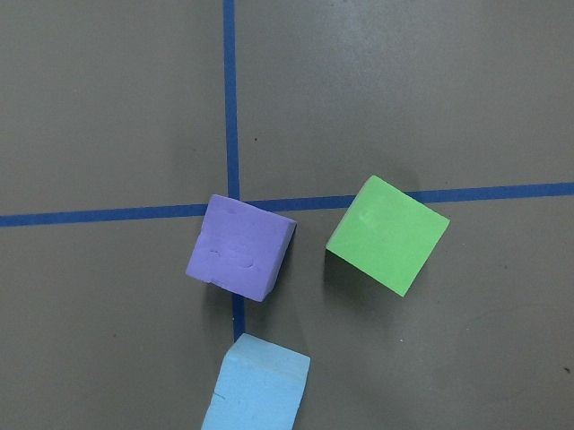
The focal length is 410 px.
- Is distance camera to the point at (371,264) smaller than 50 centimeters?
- yes
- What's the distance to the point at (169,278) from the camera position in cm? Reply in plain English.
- Roughly 35.5 centimeters.
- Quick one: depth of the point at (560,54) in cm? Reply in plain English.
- The camera is 32.5 centimeters from the point at (560,54).
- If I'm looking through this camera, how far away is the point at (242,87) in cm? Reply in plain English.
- About 35.4 centimeters from the camera.
